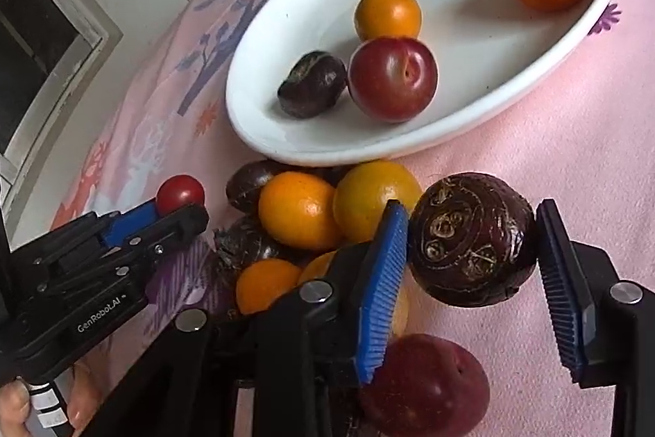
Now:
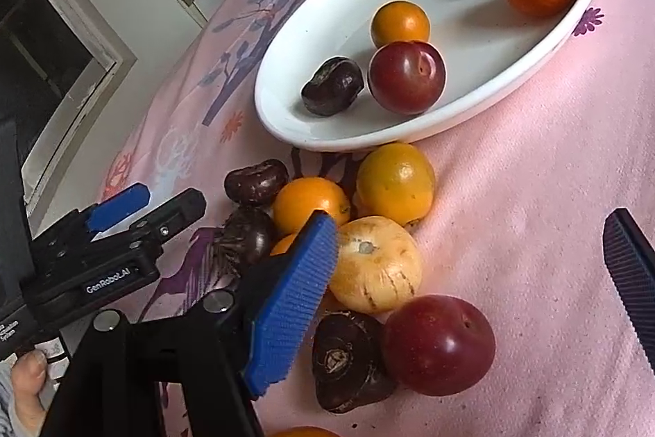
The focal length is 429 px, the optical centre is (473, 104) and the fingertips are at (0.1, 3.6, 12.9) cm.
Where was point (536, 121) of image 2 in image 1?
[543, 137]
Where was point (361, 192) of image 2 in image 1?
[337, 218]
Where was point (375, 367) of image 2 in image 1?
[355, 416]
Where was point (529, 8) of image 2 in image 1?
[537, 1]
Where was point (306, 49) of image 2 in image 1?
[285, 38]
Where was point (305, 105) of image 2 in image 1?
[281, 106]
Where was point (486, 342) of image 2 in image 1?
[479, 392]
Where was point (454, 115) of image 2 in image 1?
[447, 128]
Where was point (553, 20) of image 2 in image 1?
[565, 16]
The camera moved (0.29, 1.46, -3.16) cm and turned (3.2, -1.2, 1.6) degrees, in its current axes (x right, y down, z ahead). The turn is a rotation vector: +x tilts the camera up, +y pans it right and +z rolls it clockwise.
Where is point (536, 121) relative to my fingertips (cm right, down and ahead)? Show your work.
In image 1: (543, 137)
Lens distortion: small
Corrected for the turn = (543, 137) rotated by (-3.2, 1.2, -1.6) degrees = (554, 159)
Disparity in y = 159 − 121 = 38 px
Pixels from centre = 159 − 104 = 55 px
Depth = (focal length × move down − pixels from centre × move ahead) / disparity = (429 × 1.46 − 55 × (-3.16)) / 38 = (626.34 − (-173.8)) / 38 = 800.14 / 38 = 21.1 cm
Right of the camera = (x − centre x) × depth / focal length = (536 − 473) × 21.1 / 429 = 3.1 cm
Down from the camera = (y − centre y) × depth / focal length = (121 − 104) × 21.1 / 429 = 0.8 cm
Offset = (right, down, depth) − fingertips = (3.1, 0.8, 21.1) − (0.1, 3.6, 12.9) = (3.0, -2.8, 8.2) cm
Would the fingertips close on that exact spot? no
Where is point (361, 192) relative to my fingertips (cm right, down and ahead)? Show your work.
In image 1: (337, 218)
Lens distortion: small
Corrected for the turn = (337, 218) rotated by (-3.2, 1.2, -1.6) degrees = (348, 247)
Disparity in y = 247 − 192 = 55 px
Pixels from centre = 247 − 104 = 143 px
Depth = (focal length × move down − pixels from centre × move ahead) / disparity = (429 × 1.46 − 143 × (-3.16)) / 55 = (626.34 − (-451.88)) / 55 = 1078.22 / 55 = 19.6 cm
Right of the camera ≈ -5.3 cm
Down from the camera ≈ 4.2 cm
Offset = (right, down, depth) − fingertips = (-5.3, 4.2, 19.6) − (0.1, 3.6, 12.9) = (-5.4, 0.6, 6.7) cm
Would the fingertips close on that exact spot? no
